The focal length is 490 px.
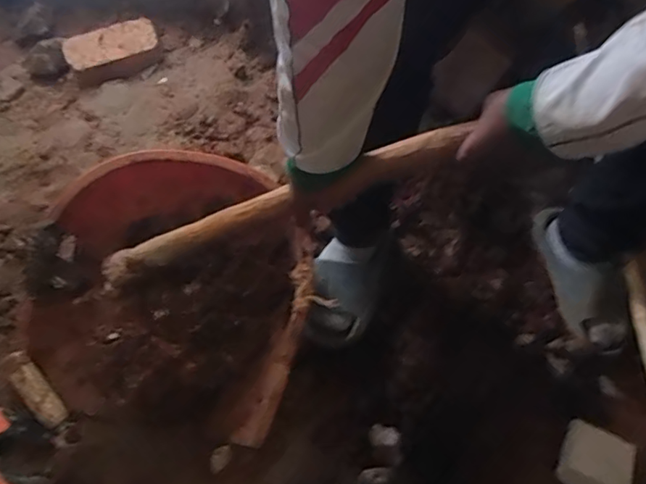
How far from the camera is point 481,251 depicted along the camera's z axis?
3.015ft

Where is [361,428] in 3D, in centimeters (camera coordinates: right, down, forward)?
(5.9, 28.2, 74.4)

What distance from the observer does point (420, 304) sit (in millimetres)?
803

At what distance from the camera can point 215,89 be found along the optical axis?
1.062 metres

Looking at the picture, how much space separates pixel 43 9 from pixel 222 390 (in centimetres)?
97.5

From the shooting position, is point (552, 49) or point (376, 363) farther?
point (552, 49)

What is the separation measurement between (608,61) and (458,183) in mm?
584

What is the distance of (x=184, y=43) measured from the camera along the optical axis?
1.144m

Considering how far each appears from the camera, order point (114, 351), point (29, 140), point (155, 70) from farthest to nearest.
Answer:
point (155, 70)
point (29, 140)
point (114, 351)

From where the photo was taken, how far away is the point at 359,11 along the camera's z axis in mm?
338

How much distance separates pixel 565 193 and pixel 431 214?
0.834 ft

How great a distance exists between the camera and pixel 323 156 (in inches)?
19.55

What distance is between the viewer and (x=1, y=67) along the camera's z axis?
115.1 centimetres

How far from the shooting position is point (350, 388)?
76.4cm

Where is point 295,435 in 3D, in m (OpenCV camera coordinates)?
(-0.040, 0.288, 0.736)

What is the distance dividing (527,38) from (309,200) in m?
0.822

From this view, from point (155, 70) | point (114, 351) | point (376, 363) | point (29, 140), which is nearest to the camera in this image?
point (114, 351)

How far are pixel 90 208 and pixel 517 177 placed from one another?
747 mm

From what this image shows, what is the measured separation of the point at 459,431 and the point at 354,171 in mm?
437

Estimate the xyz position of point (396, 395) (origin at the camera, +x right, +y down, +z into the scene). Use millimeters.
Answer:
(112, 234, 746)

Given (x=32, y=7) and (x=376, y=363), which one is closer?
(x=376, y=363)

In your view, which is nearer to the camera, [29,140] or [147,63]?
[29,140]

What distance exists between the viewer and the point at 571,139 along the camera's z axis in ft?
1.219
